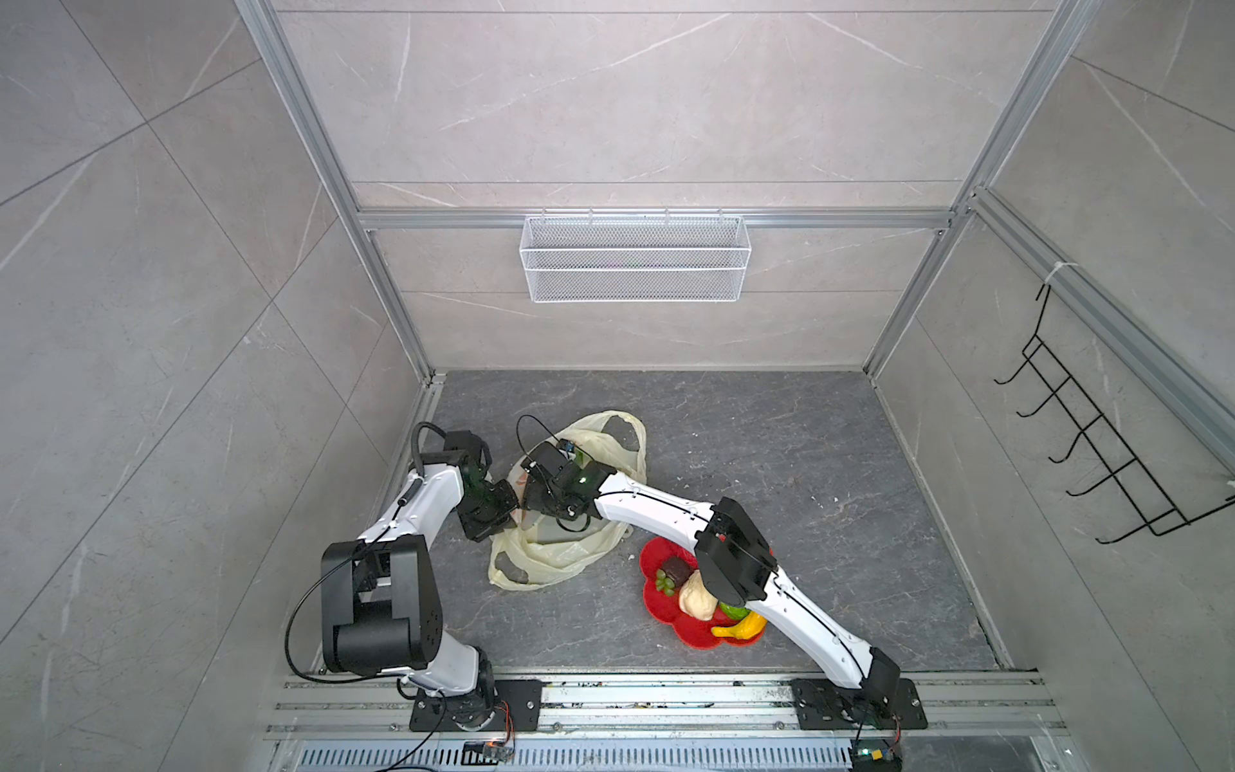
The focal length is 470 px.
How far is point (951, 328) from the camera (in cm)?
98.9
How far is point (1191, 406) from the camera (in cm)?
54.4
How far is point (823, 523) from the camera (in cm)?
96.0
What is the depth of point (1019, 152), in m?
0.82
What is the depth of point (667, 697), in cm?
76.6
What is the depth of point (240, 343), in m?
0.68
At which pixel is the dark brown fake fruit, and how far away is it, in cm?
(678, 568), 84.0 cm
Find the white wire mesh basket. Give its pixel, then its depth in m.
(559, 266), 0.952 m
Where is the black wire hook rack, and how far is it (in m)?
(1156, 514), 0.597 m
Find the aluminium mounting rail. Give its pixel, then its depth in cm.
(305, 704), 76.5 cm
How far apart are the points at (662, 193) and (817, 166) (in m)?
0.29
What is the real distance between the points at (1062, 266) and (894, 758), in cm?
79.4
